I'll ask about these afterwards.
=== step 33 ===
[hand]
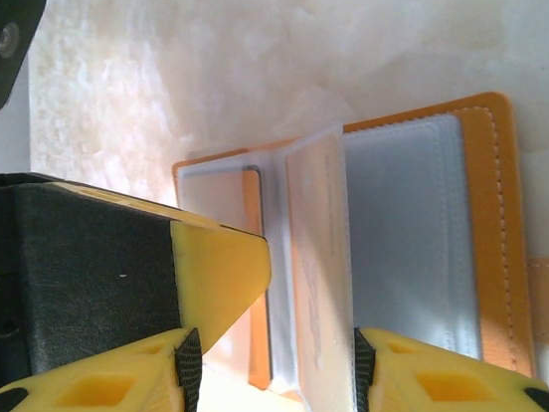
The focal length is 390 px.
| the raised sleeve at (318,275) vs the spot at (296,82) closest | The raised sleeve at (318,275) |
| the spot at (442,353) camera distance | 3 inches |
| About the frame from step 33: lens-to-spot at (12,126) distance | 21 inches |
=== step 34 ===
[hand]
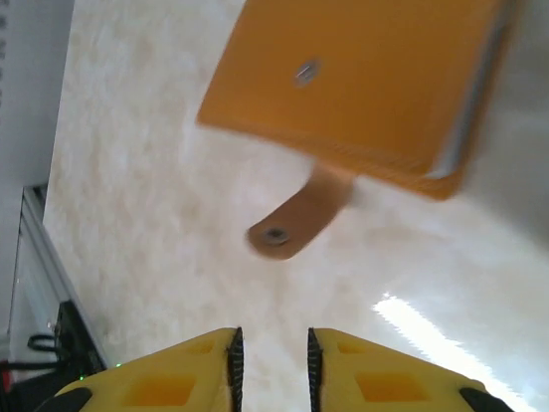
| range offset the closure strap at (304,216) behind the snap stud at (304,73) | 1 inch |
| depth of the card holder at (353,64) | 5 inches |
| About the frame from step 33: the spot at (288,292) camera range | 6 inches |
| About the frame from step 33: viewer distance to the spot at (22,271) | 3 inches |
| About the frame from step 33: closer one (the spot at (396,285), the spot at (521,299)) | The spot at (521,299) |
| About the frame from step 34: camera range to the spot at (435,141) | 4 inches |
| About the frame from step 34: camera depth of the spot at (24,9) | 17 inches |
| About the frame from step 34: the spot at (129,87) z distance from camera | 12 inches |
